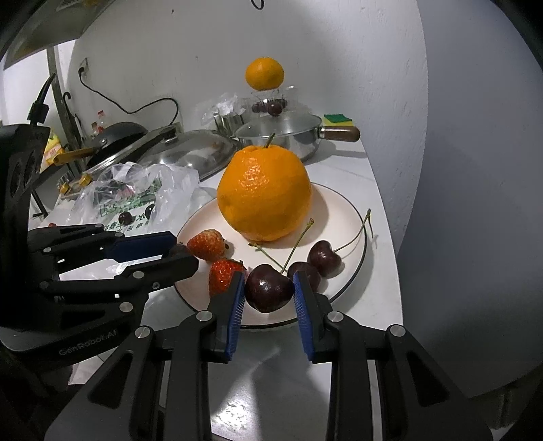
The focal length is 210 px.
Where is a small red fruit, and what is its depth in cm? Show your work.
Position in the image: (221, 271)
Opposite edges: (208, 285), (239, 261)
Apparent size = √((239 − 208)² + (285 − 261)²) = 39 px
Physical size ≈ 3.2 cm
Depth = focal length × physical size ÷ apparent size = 210 × 3.2 ÷ 39 = 17.2 cm
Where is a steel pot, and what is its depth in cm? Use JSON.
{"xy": [304, 140], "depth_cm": 32.2}
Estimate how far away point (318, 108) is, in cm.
55.3
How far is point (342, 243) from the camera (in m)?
0.18
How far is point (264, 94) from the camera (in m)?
0.44
